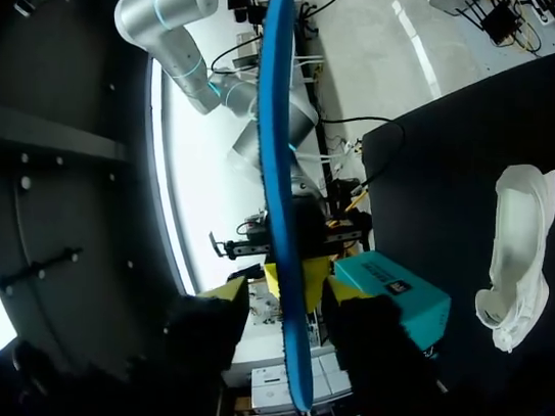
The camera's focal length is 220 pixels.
> I wonder if the spot at pixel (261, 243) is further away from the camera than the spot at pixel (430, 94). Reply YES or NO.
NO
> If I drew a straight line from the spot at pixel (366, 291) to the spot at pixel (298, 180), how long would it be? (Unit: inches) Digits only.
13.5
> Tell me: the spot at pixel (316, 96) or the spot at pixel (366, 291), which is nearer the camera?
spot at pixel (366, 291)
> Report the point-to-point distance between the spot at pixel (261, 243) and the spot at pixel (316, 96). (Unit: inches) Digits only.
135.7
> If I drew a straight line from the spot at pixel (430, 94) to the spot at pixel (343, 62), how long would it be? (Unit: inches) Digits only.
52.8
> how far away is the spot at pixel (298, 180) from the camera in this shot
(Unit: inches) Digits only.
13.0
> Is the gap between the camera and the spot at pixel (343, 62) smaller than 57 inches? Reply YES or NO.
NO
